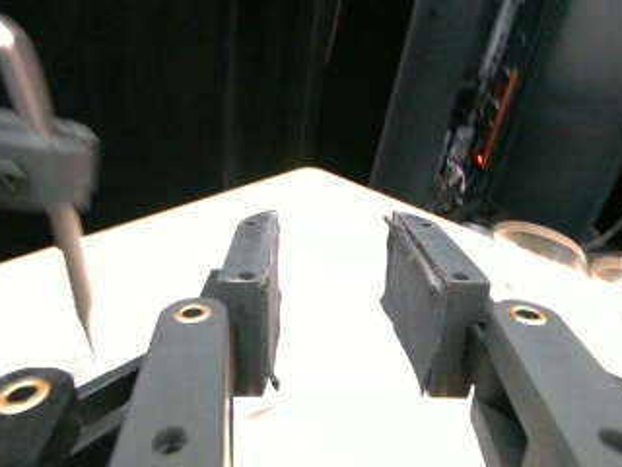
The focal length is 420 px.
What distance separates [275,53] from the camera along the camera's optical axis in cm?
140.4

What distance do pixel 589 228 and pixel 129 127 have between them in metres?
1.532

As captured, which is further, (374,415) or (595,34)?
(595,34)

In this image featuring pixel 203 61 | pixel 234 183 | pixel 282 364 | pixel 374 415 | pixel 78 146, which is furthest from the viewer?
pixel 234 183

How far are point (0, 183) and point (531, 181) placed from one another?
1886 mm

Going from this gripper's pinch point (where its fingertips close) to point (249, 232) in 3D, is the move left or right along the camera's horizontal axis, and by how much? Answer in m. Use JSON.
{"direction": "left", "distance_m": 0.019}

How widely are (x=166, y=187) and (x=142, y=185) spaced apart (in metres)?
0.080

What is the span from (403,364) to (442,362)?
0.882 feet

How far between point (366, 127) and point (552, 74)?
31.80 inches

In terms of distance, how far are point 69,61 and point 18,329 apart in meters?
0.942

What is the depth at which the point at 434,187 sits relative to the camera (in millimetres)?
1735

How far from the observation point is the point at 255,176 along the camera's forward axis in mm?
1593

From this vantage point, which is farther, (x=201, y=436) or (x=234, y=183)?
(x=234, y=183)

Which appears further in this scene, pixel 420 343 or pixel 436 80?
pixel 436 80

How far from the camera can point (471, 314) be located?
0.253 ft

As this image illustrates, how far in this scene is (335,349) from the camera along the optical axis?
33.8 centimetres

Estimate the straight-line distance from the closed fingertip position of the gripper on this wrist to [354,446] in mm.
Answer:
201

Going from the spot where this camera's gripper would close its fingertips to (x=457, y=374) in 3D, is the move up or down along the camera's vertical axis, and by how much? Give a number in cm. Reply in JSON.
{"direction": "down", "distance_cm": 2.0}

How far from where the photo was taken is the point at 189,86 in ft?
4.153

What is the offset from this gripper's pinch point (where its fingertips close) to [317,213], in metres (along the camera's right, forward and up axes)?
(0.003, 0.437, 0.033)

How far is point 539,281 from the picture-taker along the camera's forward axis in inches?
10.70

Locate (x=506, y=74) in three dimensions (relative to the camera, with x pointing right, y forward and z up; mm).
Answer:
(810, 1769, 658)

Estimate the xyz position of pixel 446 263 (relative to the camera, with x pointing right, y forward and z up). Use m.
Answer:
(0.026, 0.082, -0.006)

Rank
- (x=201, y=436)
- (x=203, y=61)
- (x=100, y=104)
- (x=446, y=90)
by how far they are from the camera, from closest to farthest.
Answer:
1. (x=201, y=436)
2. (x=100, y=104)
3. (x=203, y=61)
4. (x=446, y=90)

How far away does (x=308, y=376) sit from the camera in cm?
31.1

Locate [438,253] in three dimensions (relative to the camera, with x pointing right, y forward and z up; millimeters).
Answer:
(26, 86, -4)

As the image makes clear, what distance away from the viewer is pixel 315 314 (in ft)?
1.213
